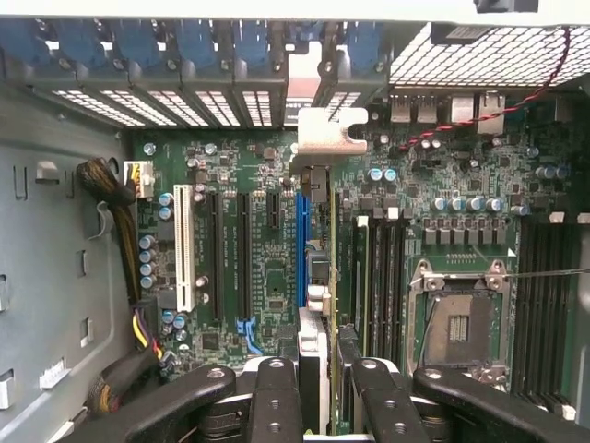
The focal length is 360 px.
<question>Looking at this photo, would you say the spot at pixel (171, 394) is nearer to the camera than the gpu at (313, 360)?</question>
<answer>yes</answer>
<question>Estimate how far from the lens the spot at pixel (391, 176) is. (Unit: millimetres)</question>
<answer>248 millimetres</answer>
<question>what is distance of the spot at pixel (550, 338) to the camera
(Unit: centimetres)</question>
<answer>27.0 centimetres</answer>
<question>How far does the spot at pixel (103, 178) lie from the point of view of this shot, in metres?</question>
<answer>0.182 metres</answer>
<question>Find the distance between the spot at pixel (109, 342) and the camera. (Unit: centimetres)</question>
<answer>22.5 centimetres</answer>
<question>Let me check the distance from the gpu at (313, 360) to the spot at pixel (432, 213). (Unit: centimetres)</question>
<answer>17.7 centimetres</answer>
